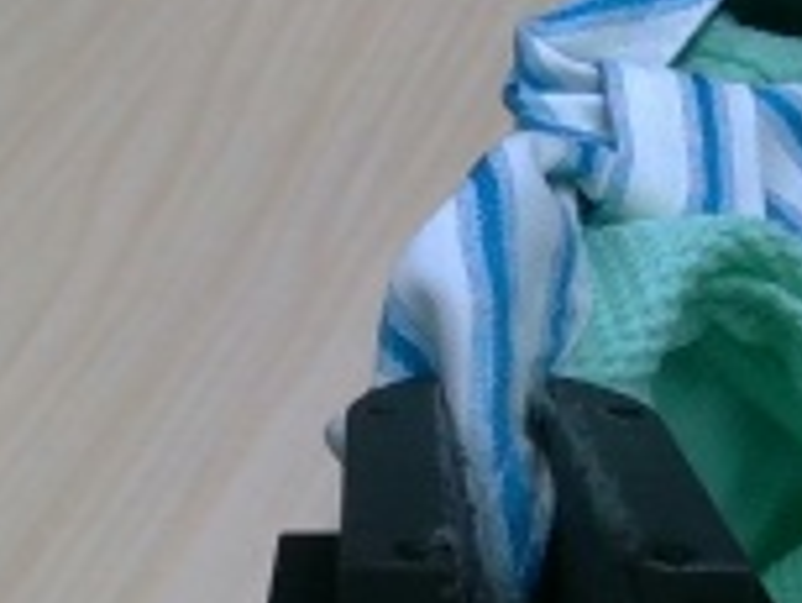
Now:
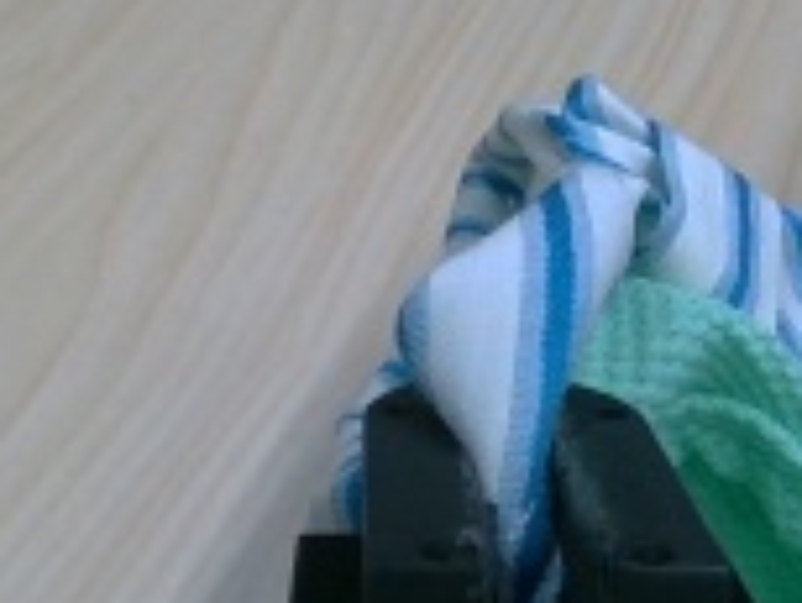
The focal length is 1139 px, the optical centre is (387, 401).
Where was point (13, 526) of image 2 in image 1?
[14, 438]
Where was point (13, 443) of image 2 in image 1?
[17, 371]
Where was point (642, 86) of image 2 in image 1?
out of view
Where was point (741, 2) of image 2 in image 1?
out of view
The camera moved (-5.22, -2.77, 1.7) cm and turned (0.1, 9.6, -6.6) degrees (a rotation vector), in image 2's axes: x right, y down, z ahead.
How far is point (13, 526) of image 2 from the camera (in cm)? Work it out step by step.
In image 1: (14, 438)
Lens distortion: small
With the camera's turn undone = (14, 438) rotated by (-0.1, -9.6, 6.6) degrees = (-214, 385)
Shift in x = -214 - 13 = -227 px
Pixels from centre = -214 - 387 = -601 px
Depth = (focal length · move right - pixels from centre · move ahead) / shift = (1139 · (-5.22) - (-601) · 1.7) / (-227) = (-5945.58 - (-1021.7)) / (-227) = -4923.88 / (-227) = 21.7 cm
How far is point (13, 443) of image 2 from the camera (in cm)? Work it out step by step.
In image 1: (17, 371)
Lens distortion: small
With the camera's turn undone = (17, 371) rotated by (-0.1, -9.6, 6.6) degrees = (-201, 314)
Shift in x = -201 - 13 = -214 px
Pixels from centre = -201 - 387 = -588 px
Depth = (focal length · move right - pixels from centre · move ahead) / shift = (1139 · (-5.22) - (-588) · 1.7) / (-214) = (-5945.58 - (-999.6)) / (-214) = -4945.98 / (-214) = 23.1 cm
